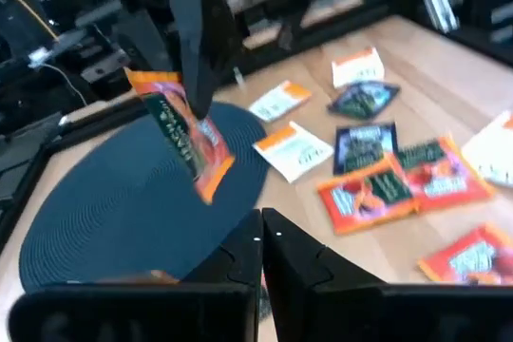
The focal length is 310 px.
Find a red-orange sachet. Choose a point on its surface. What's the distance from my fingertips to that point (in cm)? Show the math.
Where the fingertips would meet: pixel (258, 227), depth ≈ 11.0 cm
Red-orange sachet: pixel (192, 133), depth ≈ 15.6 cm
Ahead = object depth − fingertip depth = 15.6 − 11.0 = 4.6 cm
Right of the fingertips ≈ -2.9 cm
Down from the fingertips ≈ -4.0 cm
Total distance = √(ahead² + right² + down²) = √(4.6² + (-2.9)² + (-4.0)²) = 6.8 cm
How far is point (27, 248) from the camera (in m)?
0.431
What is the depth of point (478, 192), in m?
0.259
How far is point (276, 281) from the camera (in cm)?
8.0
